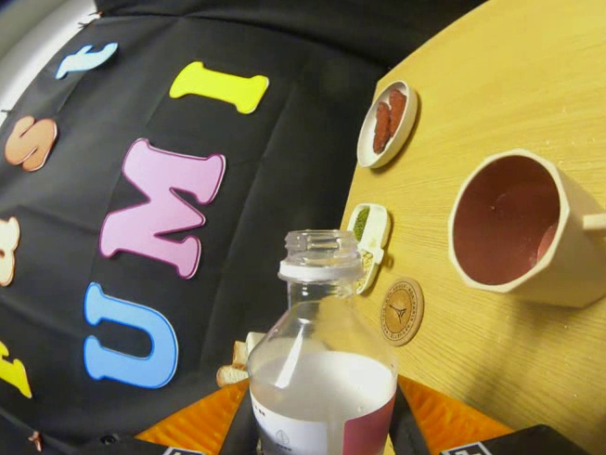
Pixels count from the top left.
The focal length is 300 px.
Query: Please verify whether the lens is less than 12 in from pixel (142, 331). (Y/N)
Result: N.
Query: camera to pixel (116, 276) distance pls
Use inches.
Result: Around 26.0 in.
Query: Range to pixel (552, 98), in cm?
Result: Around 21.2 cm.
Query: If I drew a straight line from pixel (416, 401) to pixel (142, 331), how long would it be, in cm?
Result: Around 74.9 cm.
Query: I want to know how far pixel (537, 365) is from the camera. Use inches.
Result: Around 6.2 in.
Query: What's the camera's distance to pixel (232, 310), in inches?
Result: Around 27.8 in.
